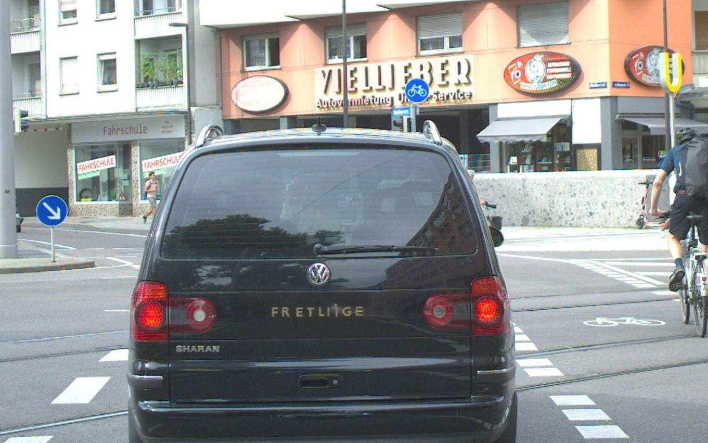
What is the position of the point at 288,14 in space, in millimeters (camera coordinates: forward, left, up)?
(64255, 2367, 7424)

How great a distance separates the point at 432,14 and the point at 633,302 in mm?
40664

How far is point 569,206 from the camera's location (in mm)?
47113

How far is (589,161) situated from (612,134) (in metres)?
1.28

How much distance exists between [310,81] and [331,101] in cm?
128

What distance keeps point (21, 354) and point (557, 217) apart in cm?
3264

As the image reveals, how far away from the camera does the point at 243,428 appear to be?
24.4 ft

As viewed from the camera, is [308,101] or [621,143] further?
[308,101]

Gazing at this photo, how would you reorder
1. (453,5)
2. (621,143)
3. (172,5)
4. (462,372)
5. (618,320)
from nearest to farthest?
(462,372) < (618,320) < (621,143) < (453,5) < (172,5)

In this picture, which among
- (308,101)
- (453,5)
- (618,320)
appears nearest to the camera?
(618,320)

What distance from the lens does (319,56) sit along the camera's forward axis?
210 ft

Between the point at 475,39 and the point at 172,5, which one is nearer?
the point at 475,39

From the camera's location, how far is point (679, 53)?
184ft

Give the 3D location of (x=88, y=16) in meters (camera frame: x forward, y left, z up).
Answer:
(72.26, 10.74, 8.22)

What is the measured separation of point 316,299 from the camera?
7145 mm

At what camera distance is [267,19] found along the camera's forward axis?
6446cm

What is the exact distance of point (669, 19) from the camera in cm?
5593

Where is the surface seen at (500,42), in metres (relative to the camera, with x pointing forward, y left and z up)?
(57.91, -4.76, 5.77)

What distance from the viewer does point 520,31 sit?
188 feet

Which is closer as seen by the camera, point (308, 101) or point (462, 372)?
point (462, 372)

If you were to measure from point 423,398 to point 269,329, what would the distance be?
26.8 inches

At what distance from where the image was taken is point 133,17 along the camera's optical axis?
6963 cm

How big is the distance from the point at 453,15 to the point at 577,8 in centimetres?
530
